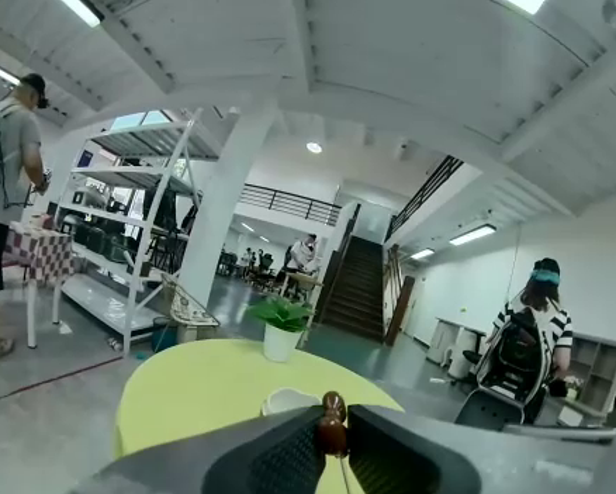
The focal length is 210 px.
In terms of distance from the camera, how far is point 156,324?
1.492 metres

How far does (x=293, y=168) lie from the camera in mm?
7144

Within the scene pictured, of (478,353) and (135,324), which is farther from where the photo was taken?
(478,353)

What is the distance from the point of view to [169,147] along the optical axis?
77.49 inches

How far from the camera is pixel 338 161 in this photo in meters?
6.912

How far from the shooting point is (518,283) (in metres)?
1.998

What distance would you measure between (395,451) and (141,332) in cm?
212.5

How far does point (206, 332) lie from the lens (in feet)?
5.960

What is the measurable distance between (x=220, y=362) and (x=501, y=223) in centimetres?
395.9

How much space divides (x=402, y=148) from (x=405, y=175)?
104.4 centimetres

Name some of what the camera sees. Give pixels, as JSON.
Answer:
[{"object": "spoon", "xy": [334, 425]}]

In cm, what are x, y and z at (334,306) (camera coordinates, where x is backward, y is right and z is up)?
(-372.3, 47.0, -106.7)

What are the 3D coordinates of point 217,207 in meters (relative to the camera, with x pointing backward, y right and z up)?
(-1.867, -0.800, 0.367)

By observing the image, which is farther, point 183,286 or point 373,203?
point 373,203

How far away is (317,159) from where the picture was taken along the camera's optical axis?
23.117 ft

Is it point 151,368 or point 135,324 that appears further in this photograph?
point 135,324

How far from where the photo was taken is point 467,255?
345.4 centimetres

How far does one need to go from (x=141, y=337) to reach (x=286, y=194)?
6122 mm
